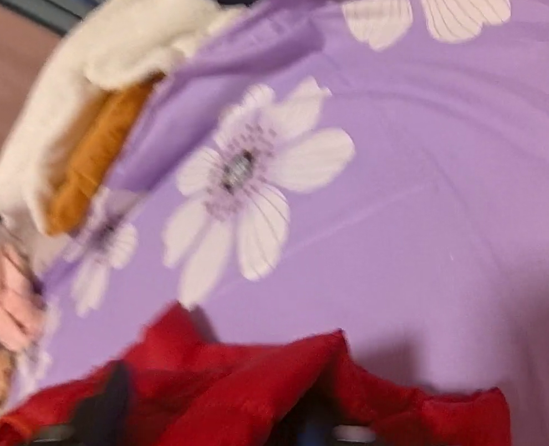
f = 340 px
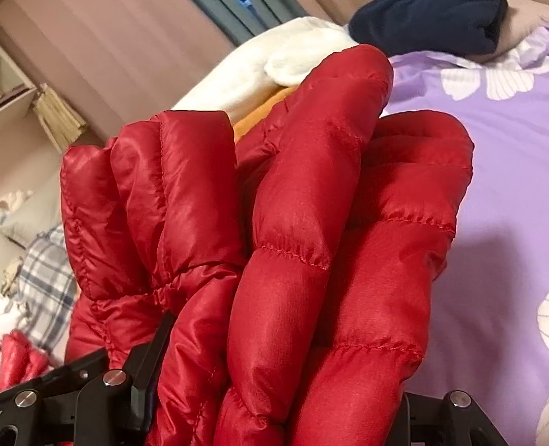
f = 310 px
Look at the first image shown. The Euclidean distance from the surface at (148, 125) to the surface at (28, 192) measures 9 in.
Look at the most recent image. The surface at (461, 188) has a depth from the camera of 3 in.
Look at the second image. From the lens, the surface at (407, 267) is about 3 in away.
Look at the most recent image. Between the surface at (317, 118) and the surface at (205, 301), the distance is 2 in.
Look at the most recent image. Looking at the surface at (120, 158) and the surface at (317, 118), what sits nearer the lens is the surface at (317, 118).
